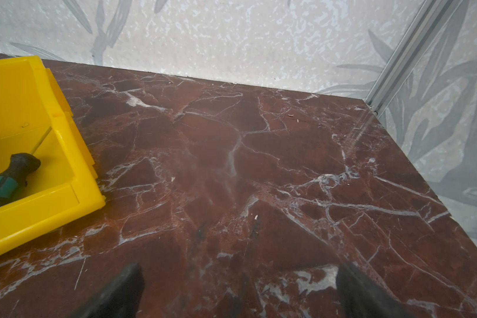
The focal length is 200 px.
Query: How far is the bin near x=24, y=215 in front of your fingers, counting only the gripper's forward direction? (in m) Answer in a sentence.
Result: Moving straight along its axis, the tool tip reaches the level of the bin near x=24, y=215 after 0.049 m.
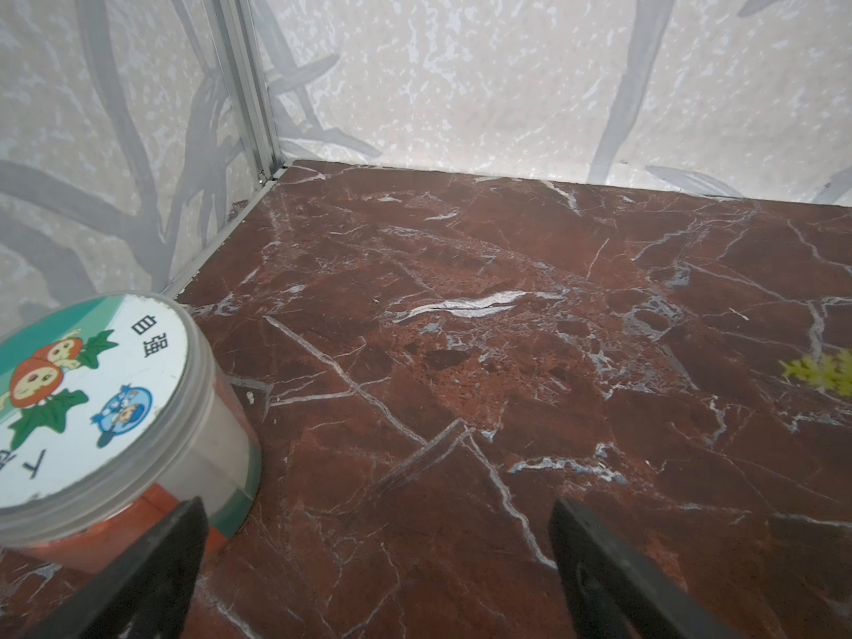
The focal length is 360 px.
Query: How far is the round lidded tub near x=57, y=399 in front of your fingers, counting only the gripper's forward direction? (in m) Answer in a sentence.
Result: Moving straight along its axis, the tool tip reaches the level of the round lidded tub near x=57, y=399 after 0.029 m.
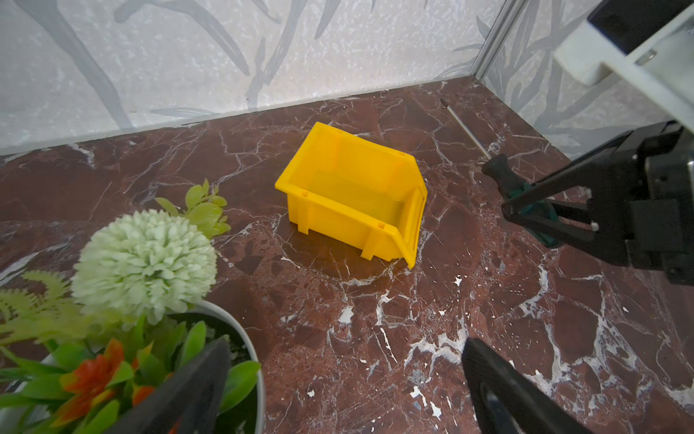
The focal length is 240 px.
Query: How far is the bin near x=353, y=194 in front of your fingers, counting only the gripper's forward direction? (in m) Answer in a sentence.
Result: Moving straight along its axis, the tool tip reaches the level of the bin near x=353, y=194 after 0.282 m.
